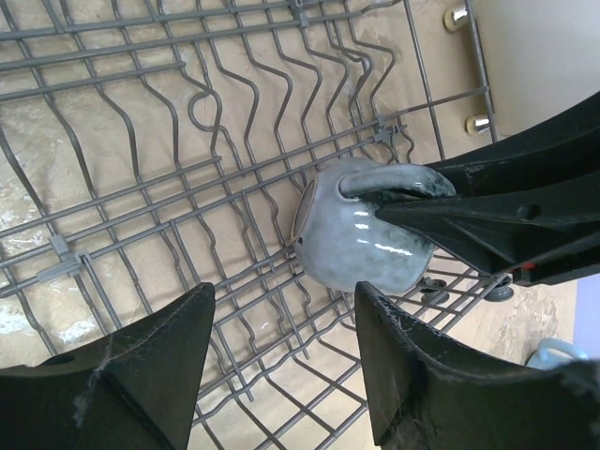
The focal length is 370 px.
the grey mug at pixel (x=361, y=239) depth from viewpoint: 23 centimeters.
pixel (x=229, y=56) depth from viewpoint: 28 centimeters.
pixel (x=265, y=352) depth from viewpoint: 30 centimeters.
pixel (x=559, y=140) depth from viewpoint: 17 centimeters.
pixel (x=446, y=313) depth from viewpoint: 32 centimeters.
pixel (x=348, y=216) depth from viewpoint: 23 centimeters.
